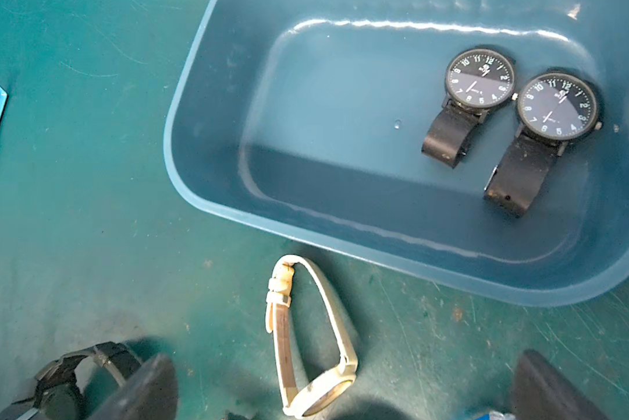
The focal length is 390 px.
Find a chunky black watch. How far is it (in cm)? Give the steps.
Position in the image: (480, 78)
Edge pixels: (440, 161), (494, 51)
Apparent size = sqrt((494 - 440)**2 + (161 - 51)**2) = 123 px
Physical size ~ 7.4 cm
Distance from the camera = focal length * physical size / apparent size = 390 * 7.4 / 123 = 23.5 cm
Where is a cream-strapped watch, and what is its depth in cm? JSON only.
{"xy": [309, 399], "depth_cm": 19.6}
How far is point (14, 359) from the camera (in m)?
0.303
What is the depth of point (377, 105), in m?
0.264
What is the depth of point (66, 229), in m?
0.325
